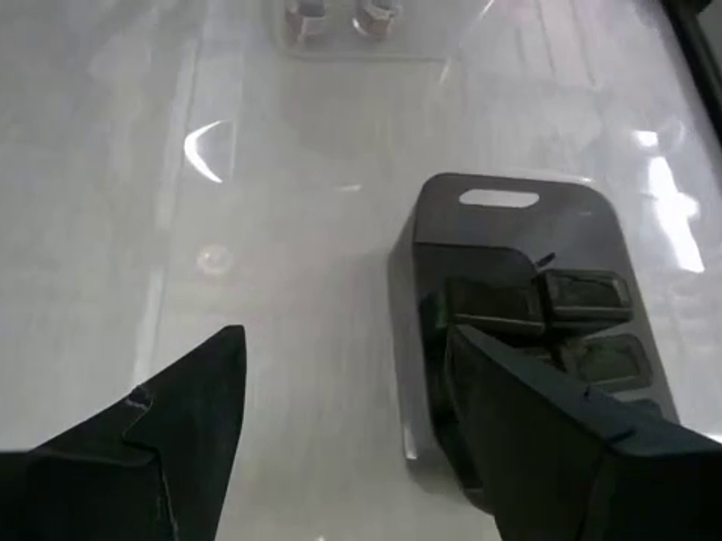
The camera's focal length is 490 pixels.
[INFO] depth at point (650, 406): 28.3 cm.
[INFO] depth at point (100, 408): 28.1 cm.
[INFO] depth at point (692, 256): 45.7 cm.
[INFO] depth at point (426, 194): 30.7 cm.
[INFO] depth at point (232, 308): 32.6 cm.
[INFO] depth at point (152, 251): 32.6 cm.
